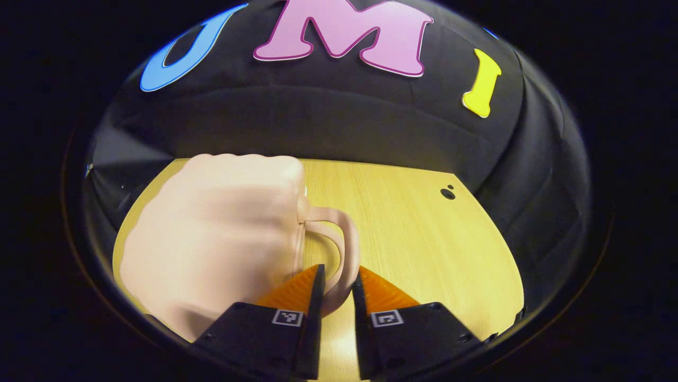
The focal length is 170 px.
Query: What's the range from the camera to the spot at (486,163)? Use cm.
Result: 53.3 centimeters from the camera.
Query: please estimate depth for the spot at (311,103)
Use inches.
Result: 13.9 inches from the camera.
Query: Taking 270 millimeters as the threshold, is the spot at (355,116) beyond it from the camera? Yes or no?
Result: Yes
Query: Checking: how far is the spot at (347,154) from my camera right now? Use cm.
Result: Around 51.2 centimeters.
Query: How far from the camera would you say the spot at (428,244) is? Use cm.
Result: Looks like 38.1 centimeters.
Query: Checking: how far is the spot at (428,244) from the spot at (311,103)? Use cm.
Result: Around 48.9 centimeters, point to point.
